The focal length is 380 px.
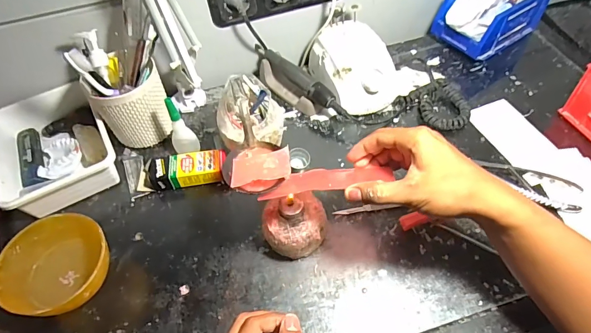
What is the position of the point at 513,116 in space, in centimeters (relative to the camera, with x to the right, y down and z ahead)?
(32.5, -7.5, 56.3)

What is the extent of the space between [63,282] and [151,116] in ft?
0.753

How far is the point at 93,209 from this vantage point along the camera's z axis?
50.6 centimetres

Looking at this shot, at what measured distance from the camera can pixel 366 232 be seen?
18.53 inches

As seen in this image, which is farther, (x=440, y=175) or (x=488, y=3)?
(x=488, y=3)

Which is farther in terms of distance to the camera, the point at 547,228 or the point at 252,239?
the point at 252,239

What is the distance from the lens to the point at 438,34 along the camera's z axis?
650 millimetres

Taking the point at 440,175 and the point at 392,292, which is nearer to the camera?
the point at 440,175

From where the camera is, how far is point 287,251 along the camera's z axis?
43.0cm

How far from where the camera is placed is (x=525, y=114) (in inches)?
21.97

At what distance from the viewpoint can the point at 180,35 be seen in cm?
49.4

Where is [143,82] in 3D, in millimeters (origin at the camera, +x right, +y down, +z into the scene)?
(-201, -111, 499)

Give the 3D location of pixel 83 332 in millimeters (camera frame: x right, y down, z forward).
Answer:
(-231, 181, 413)

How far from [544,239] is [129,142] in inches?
20.25

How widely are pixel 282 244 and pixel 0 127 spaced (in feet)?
1.469

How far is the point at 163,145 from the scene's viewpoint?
1.845 feet

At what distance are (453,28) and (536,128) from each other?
0.195 metres

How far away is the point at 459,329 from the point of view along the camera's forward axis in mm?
400

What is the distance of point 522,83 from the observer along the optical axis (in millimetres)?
602

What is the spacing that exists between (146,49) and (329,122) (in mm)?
275

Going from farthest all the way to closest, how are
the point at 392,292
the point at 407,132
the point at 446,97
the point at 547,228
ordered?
1. the point at 446,97
2. the point at 392,292
3. the point at 407,132
4. the point at 547,228

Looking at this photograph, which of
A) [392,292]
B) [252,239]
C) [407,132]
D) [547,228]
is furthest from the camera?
[252,239]

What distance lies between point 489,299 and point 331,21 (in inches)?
17.31
